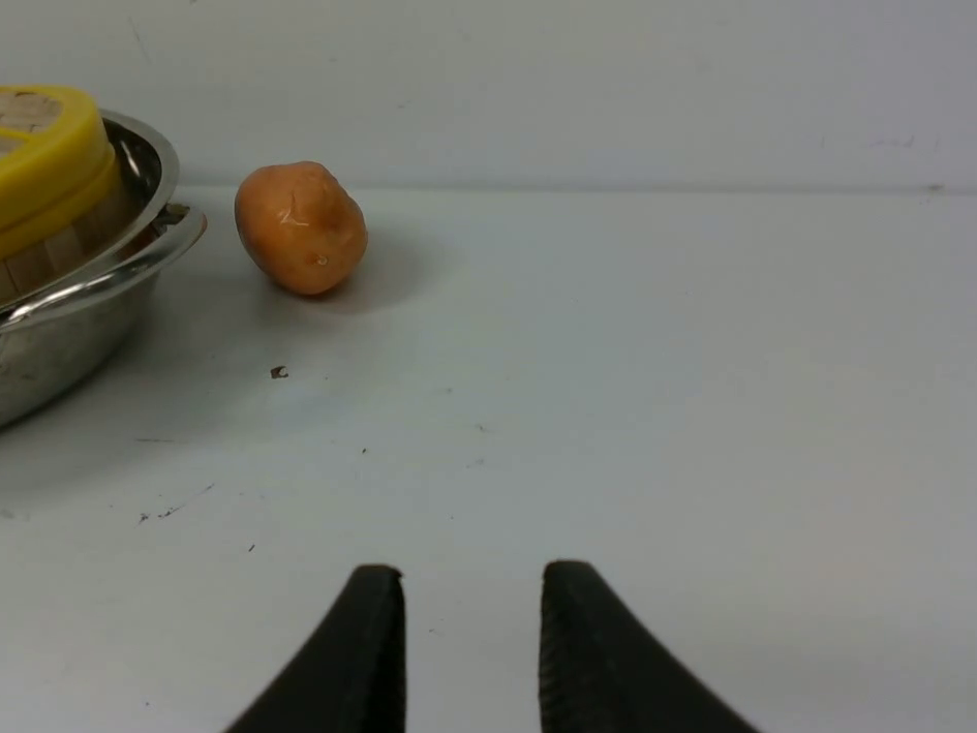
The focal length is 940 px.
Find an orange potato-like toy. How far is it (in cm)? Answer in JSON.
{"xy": [303, 236], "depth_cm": 44.5}
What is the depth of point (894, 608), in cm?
30.4
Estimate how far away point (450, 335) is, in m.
0.448
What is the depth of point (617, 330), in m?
0.443
